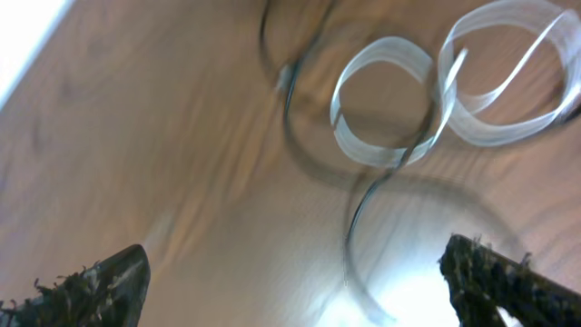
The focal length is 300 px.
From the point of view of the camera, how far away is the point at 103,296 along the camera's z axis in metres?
0.074

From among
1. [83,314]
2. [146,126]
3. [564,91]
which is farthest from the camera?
[146,126]

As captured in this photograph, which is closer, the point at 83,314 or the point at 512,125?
the point at 83,314

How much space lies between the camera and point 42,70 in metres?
0.413

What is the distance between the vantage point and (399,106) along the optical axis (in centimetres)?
30.9

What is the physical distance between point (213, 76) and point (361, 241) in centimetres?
25.8

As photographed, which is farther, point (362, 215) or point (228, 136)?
point (228, 136)

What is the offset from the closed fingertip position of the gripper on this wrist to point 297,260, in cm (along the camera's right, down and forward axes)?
(1.1, 8.0, 24.9)

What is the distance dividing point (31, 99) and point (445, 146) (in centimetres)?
54.9

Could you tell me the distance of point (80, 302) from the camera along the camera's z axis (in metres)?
0.066

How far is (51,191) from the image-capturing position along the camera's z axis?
0.421 m

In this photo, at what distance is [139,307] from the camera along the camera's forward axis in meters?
0.090

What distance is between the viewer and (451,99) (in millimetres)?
298

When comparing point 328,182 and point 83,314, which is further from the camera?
point 328,182

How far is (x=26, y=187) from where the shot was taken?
43.1 centimetres

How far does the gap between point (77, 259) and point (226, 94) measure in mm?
323

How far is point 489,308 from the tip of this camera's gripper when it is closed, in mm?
57

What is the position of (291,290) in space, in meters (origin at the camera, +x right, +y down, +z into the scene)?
(0.005, 0.151, 0.347)

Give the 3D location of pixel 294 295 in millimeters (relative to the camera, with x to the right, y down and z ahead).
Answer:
(8, 158, 347)

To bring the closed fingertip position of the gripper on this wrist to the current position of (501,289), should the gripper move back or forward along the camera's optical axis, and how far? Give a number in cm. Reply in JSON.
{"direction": "back", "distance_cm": 2.6}

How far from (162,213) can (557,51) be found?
46.3cm

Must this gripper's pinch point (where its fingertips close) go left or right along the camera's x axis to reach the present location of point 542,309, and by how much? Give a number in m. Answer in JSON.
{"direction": "right", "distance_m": 0.052}

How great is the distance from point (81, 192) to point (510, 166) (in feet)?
1.723

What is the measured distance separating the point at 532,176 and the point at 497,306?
0.285m

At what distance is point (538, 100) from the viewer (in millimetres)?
280

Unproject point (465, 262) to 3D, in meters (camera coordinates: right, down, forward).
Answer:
(0.050, 0.028, 0.082)

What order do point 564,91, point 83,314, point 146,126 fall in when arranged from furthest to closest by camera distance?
1. point 146,126
2. point 564,91
3. point 83,314
